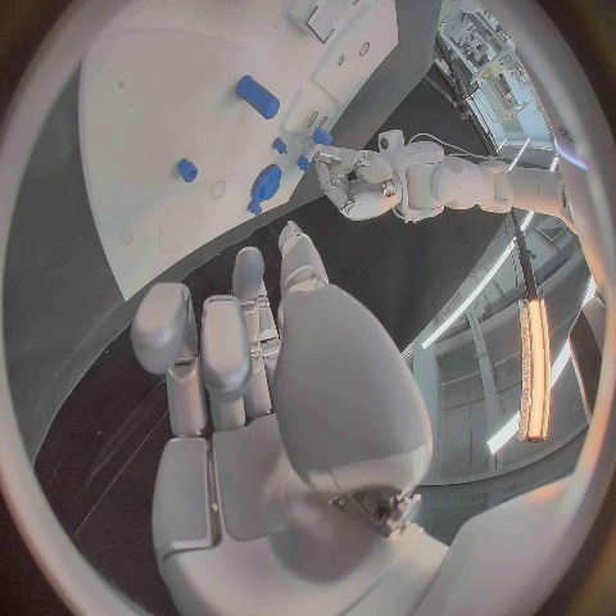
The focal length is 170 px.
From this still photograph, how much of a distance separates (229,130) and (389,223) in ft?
3.58

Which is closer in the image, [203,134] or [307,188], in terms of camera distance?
[203,134]

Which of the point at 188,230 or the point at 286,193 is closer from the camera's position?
the point at 188,230

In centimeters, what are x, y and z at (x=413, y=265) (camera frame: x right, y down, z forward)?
(75.4, -23.3, 101.2)

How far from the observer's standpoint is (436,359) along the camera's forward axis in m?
2.16

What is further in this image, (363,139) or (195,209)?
(363,139)

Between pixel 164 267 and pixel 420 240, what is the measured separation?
49.70 inches

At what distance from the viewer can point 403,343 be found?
121.5 centimetres

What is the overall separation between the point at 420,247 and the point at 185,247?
1238 mm

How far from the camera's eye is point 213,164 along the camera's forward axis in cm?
14.0

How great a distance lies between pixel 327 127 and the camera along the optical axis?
0.27 metres

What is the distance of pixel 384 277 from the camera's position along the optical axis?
3.586 feet

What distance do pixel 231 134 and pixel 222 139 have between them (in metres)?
0.01

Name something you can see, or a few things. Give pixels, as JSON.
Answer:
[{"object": "long ceiling strip light", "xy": [537, 372]}]

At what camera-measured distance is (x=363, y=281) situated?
113.7 centimetres

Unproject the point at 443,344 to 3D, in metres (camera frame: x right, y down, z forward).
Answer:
(2.123, 0.440, 2.068)

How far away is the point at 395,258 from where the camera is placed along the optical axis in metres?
1.03

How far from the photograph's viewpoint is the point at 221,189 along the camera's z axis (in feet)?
0.63
